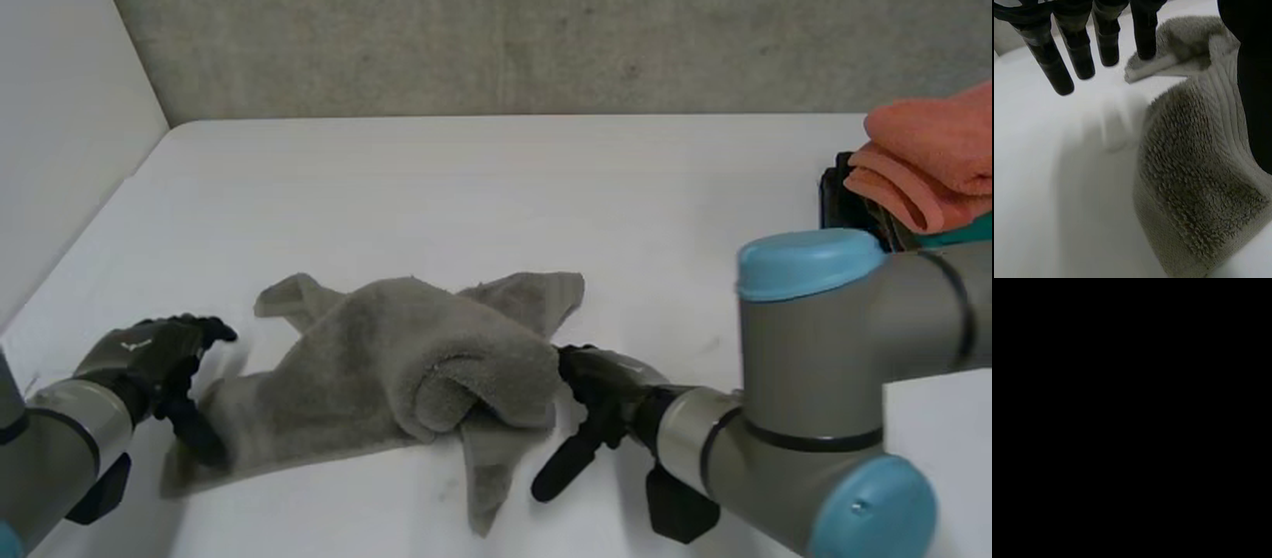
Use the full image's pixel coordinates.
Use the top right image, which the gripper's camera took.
Would you say pixel 1124,34 or pixel 1001,26 is farther from the camera?

pixel 1001,26

Tell me the distance from the viewpoint to pixel 1125,26. Give it in centimetres.

approx. 56.9 cm

Could you tell me how far apart pixel 1125,26 and pixel 1124,34 really are, in centimetres?

approx. 5.5 cm

quick q: pixel 1173,11 under 24 cm from the cam? (Y/N)

N

What is the distance between pixel 1001,26 and pixel 1173,11, measured point to point, in centimetres?

approx. 44.9 cm

